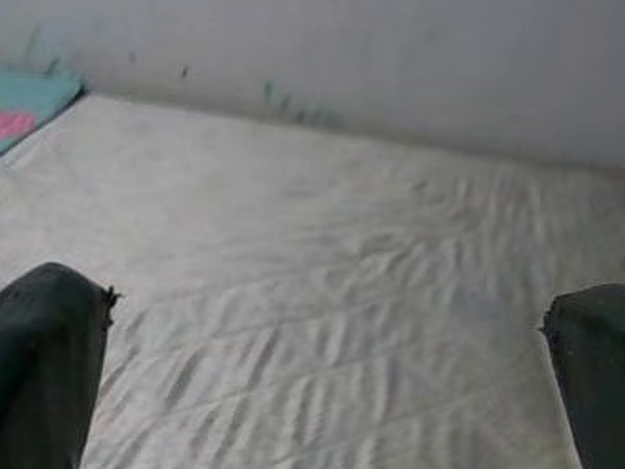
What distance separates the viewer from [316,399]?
69.3cm

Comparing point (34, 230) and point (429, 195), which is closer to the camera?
point (34, 230)

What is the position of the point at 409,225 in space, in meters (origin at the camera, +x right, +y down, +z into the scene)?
(0.147, -0.013, 1.045)

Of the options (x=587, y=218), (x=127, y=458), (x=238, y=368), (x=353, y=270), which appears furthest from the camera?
(x=587, y=218)

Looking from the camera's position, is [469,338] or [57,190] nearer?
[469,338]

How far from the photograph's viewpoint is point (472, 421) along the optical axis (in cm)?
69.4

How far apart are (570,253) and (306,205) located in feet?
1.298

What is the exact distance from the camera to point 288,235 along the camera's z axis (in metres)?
0.983

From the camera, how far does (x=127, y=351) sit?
0.727 meters

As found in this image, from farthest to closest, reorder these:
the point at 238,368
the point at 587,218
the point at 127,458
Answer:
the point at 587,218 → the point at 238,368 → the point at 127,458

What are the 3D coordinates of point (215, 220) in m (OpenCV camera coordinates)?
(-0.144, -0.020, 1.004)

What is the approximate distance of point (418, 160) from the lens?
126.0 cm

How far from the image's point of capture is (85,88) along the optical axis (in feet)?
4.747

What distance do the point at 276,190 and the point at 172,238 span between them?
0.228 metres

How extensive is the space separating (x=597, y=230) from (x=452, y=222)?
223mm

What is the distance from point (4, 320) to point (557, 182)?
4.061 ft

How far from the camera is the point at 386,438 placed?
2.159 ft

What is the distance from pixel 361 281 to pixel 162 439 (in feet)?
1.196

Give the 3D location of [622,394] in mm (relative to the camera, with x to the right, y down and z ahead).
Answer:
(38, 20, 84)

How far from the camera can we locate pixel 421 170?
1.225m

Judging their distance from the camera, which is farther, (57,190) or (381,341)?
(57,190)

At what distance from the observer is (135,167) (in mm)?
1143

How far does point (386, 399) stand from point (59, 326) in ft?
2.154
